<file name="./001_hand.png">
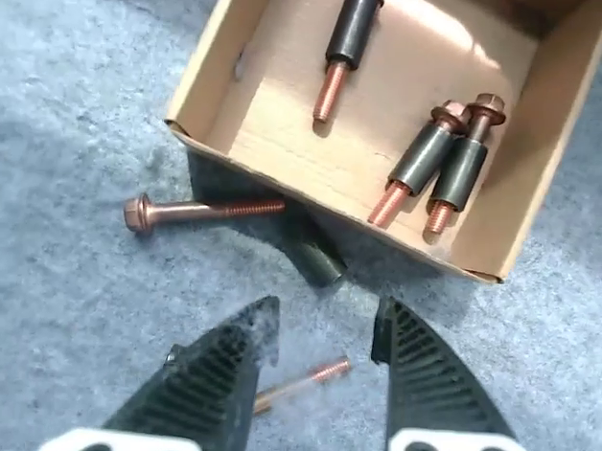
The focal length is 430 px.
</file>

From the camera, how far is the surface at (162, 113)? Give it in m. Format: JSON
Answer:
{"estimate_m": 0.216}
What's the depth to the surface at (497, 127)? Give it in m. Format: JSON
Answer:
{"estimate_m": 0.230}
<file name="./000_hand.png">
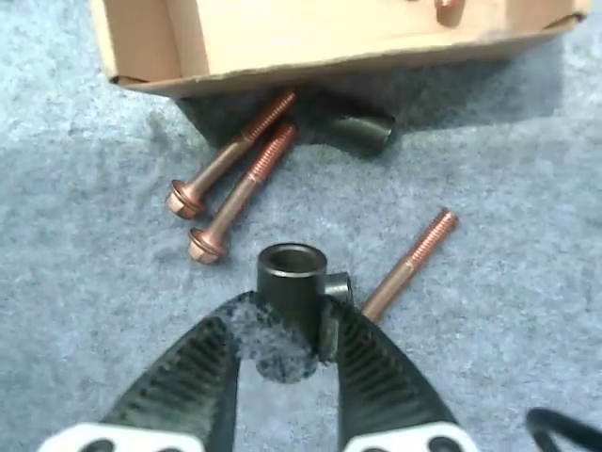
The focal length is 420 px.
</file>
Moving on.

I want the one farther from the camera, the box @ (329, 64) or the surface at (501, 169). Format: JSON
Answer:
{"estimate": "surface at (501, 169)"}
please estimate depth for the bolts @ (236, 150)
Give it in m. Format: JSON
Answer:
{"estimate_m": 0.184}
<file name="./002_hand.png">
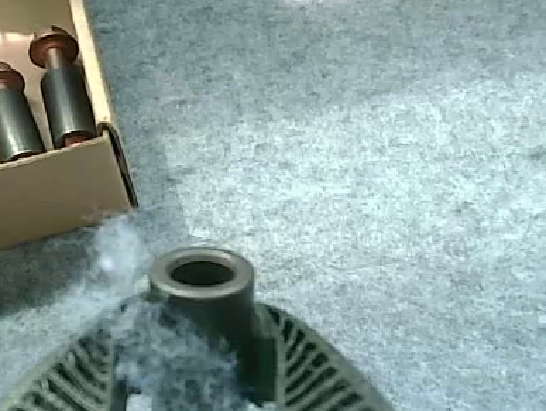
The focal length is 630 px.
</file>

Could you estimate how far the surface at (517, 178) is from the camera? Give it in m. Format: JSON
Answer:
{"estimate_m": 0.251}
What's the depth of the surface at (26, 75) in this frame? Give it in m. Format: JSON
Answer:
{"estimate_m": 0.269}
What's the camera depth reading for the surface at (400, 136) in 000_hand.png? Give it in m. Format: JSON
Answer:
{"estimate_m": 0.186}
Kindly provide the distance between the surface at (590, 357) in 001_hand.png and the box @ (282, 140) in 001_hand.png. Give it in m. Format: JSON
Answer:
{"estimate_m": 0.204}
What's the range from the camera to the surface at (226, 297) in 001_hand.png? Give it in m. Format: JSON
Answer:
{"estimate_m": 0.216}
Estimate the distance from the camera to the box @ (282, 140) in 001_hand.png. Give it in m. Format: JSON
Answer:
{"estimate_m": 0.219}
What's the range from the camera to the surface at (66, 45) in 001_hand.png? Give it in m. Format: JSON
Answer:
{"estimate_m": 0.213}
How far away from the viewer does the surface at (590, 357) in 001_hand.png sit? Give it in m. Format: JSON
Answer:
{"estimate_m": 0.233}
